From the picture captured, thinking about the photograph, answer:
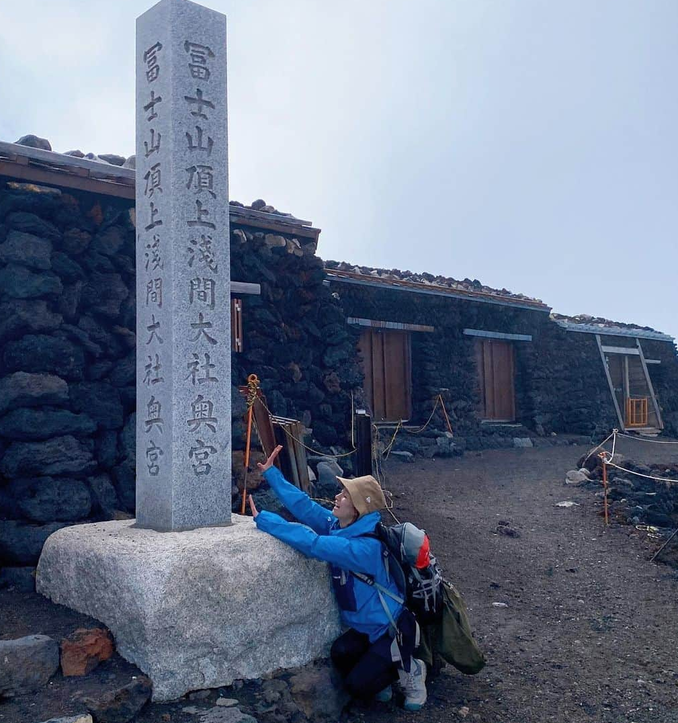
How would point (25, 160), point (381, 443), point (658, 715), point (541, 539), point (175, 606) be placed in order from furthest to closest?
point (381, 443) → point (541, 539) → point (25, 160) → point (658, 715) → point (175, 606)

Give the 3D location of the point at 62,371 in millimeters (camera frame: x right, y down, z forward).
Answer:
(-2145, 75, 5561)

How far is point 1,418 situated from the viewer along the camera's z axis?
5321 mm

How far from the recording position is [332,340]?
28.4 feet

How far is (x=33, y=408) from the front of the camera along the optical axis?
5.38 metres

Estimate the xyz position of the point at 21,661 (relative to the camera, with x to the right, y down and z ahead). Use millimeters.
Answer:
(-1342, 1267, 3041)

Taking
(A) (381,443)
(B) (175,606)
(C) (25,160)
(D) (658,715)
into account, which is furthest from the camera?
(A) (381,443)

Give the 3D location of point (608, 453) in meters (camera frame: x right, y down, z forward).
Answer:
(3.57, 1.22, 9.44)

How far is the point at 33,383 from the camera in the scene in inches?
211

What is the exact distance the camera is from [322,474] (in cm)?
733

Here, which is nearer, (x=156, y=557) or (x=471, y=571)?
(x=156, y=557)

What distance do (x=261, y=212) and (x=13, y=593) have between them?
4549 millimetres

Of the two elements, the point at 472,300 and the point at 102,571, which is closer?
the point at 102,571

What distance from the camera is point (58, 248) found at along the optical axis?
573 centimetres

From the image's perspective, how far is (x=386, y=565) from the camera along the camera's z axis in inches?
137

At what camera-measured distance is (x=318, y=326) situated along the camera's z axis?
28.3 ft

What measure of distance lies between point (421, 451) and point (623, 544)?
180 inches

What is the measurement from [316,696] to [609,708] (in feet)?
5.09

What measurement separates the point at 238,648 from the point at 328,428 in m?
5.28

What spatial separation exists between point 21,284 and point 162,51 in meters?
2.32

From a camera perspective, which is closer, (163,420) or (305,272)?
(163,420)

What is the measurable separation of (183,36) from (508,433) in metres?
10.6

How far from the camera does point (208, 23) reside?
4079 millimetres
